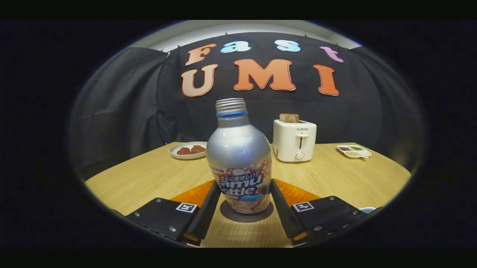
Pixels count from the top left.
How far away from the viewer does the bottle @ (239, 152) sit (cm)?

about 10.0 centimeters

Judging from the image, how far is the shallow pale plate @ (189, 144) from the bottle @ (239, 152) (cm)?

about 62.8 centimeters

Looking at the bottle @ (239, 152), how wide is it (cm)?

about 6.1 centimeters

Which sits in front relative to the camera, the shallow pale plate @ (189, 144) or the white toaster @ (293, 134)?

the white toaster

